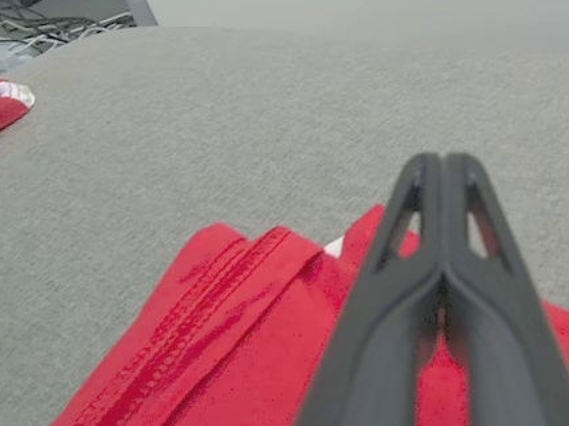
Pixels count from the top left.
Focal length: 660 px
Looking through the camera, pixel <125, 357> is about 0.20 m away.
Looking through the camera, pixel <188, 31> is about 0.59 m away.
Looking through the camera, pixel <89, 224> is about 0.33 m away.
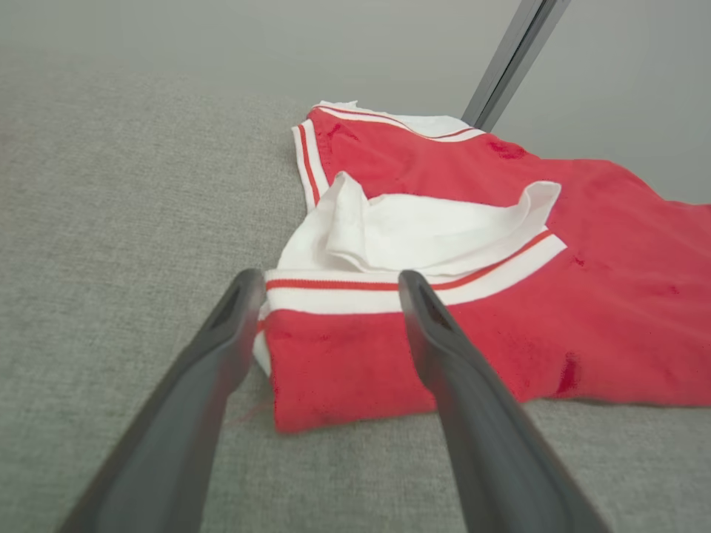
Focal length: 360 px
Looking through the camera, pixel <649, 126> is about 0.62 m away.
Looking through the camera, pixel <249, 62> is about 0.53 m away.
Looking through the camera, pixel <477, 252> is about 0.18 m away.
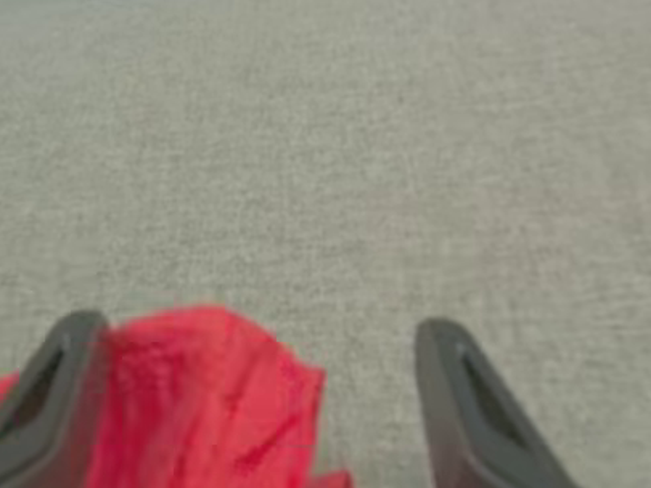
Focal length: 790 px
Looking through the camera, pixel <484, 406> is about 0.09 m away.
Looking through the camera, pixel <230, 251> is about 0.18 m away.
Looking through the camera, pixel <147, 248> is about 0.18 m away.
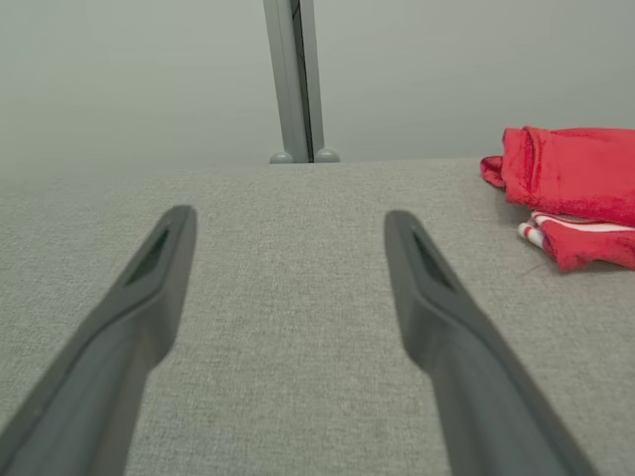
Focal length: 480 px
Looking through the camera, pixel <95, 146> is about 0.77 m away.
Looking through the camera, pixel <412, 307> is about 0.09 m away.
Looking through the camera, pixel <263, 12> is about 0.62 m away.
